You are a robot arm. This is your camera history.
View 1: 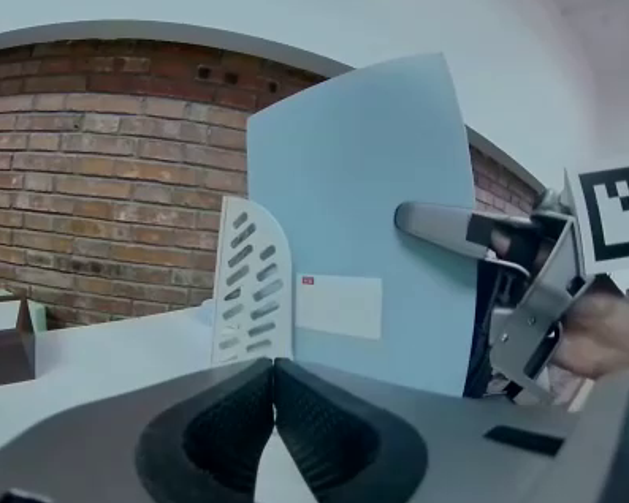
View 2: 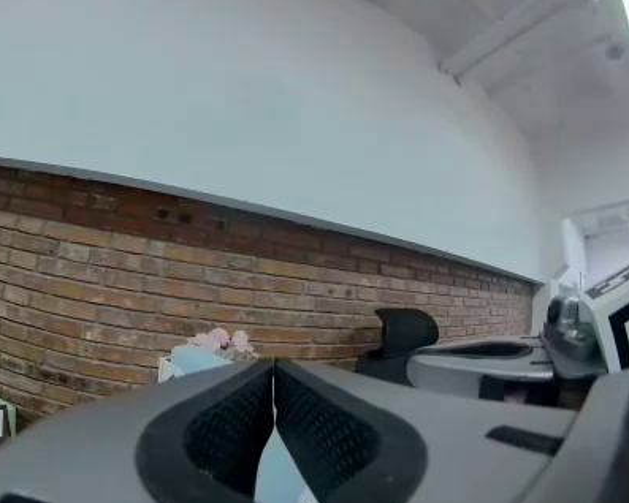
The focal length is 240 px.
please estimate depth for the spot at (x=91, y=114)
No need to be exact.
Around 44 centimetres
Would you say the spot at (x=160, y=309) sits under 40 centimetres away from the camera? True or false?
False
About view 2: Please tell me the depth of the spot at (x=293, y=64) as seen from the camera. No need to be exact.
Around 80 centimetres
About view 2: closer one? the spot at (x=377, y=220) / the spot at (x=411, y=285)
The spot at (x=377, y=220)
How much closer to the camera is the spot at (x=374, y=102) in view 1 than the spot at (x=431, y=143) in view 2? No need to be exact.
96 centimetres
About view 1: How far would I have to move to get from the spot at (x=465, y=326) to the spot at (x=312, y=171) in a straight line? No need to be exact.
Around 19 centimetres
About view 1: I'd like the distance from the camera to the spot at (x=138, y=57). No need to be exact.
Around 41 centimetres
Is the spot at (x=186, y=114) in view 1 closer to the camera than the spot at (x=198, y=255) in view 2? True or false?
True
